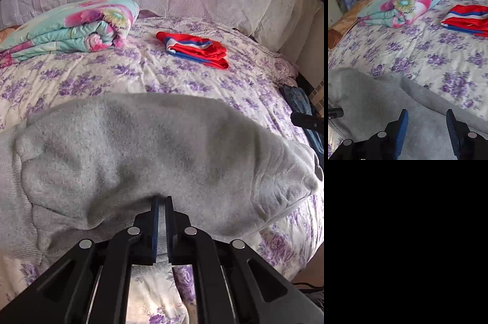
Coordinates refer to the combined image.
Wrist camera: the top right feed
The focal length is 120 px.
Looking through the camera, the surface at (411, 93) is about 0.24 meters away.
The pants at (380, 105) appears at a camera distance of 0.22 meters.
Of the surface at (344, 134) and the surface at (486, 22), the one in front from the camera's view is the surface at (344, 134).
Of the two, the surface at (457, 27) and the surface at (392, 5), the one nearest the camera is the surface at (457, 27).
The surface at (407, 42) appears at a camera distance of 0.39 meters.
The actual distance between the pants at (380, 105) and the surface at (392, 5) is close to 0.38 meters.
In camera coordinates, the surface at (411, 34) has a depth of 0.40 meters.
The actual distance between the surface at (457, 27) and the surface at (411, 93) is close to 0.27 meters.
